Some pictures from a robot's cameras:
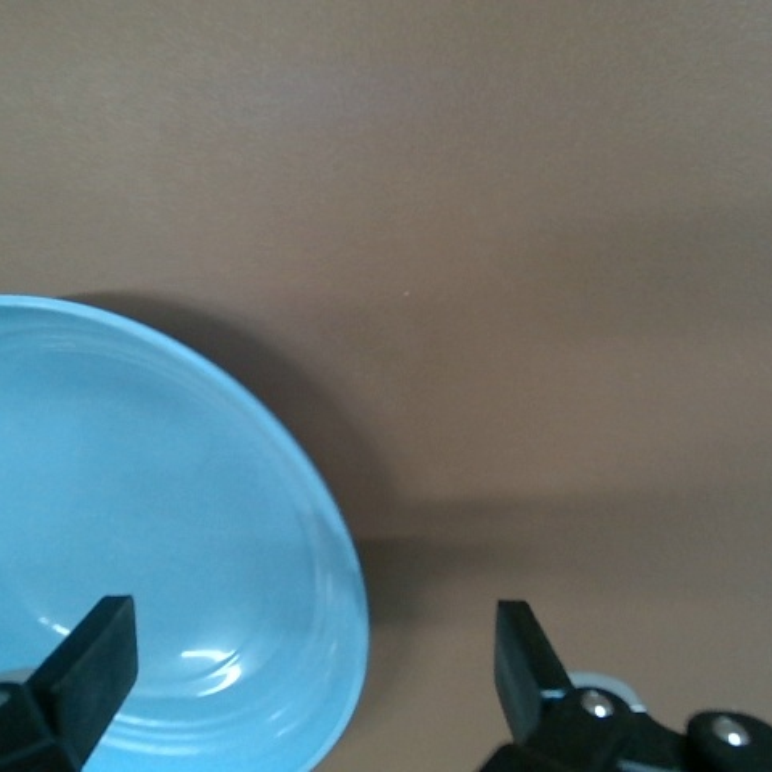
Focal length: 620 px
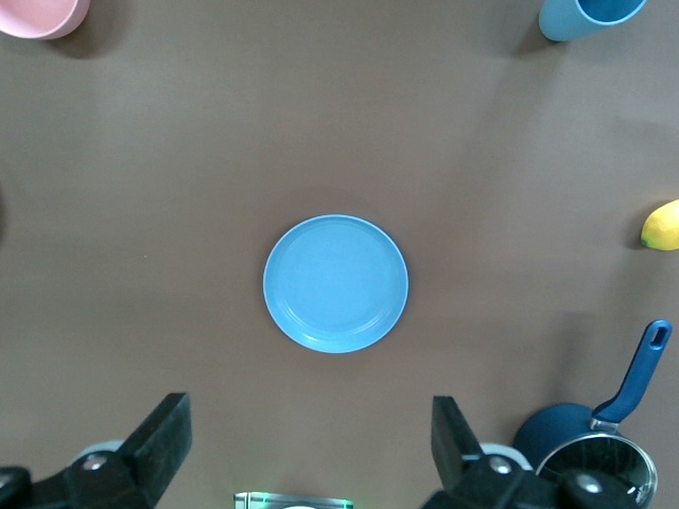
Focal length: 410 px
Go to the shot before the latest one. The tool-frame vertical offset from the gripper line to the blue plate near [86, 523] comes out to 0.005 metres up.
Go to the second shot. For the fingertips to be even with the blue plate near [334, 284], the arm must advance 0.418 metres.
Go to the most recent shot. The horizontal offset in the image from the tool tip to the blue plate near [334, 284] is 0.004 metres right.
